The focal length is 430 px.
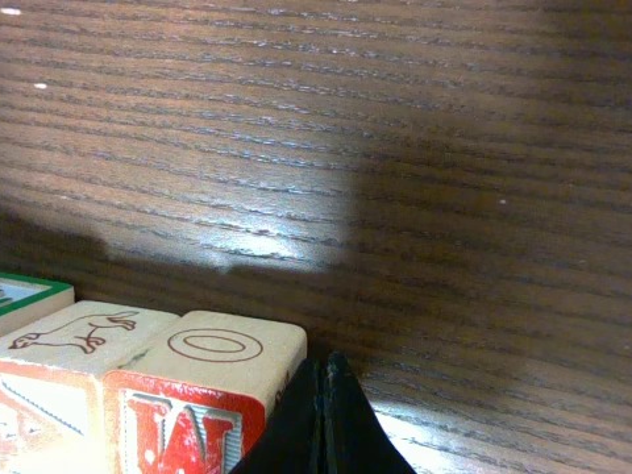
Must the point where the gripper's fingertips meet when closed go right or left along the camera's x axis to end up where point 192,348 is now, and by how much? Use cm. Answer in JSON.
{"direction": "left", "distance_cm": 2.3}

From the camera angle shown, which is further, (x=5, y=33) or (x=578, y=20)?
(x=5, y=33)

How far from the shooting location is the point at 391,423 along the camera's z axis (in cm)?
9.6

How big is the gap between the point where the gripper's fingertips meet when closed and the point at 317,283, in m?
0.024

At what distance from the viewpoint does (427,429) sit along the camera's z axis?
0.311 ft

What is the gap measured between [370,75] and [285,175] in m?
0.026

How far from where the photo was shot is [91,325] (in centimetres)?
9.4

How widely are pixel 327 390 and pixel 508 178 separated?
0.173 feet

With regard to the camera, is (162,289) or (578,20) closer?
(578,20)

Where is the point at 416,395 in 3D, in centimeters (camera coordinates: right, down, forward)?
(2.2, 3.5, 9.4)

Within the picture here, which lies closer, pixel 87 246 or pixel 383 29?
pixel 383 29

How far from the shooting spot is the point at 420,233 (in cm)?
8.7

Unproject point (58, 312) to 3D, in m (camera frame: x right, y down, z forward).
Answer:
(-0.060, 0.018, 0.099)

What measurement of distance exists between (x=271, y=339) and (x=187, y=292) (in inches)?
0.98

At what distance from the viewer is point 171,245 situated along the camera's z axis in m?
0.099

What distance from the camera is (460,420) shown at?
0.305 feet

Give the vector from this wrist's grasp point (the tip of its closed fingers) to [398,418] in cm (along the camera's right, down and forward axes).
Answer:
(1.9, 0.6, 0.1)

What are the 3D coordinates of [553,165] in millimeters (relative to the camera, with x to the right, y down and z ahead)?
(45, -13, 80)

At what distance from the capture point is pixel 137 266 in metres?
0.102

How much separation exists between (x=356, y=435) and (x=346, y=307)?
3.4 centimetres

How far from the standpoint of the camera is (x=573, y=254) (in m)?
0.082

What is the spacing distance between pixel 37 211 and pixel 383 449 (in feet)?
0.324

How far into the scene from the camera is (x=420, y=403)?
0.308ft
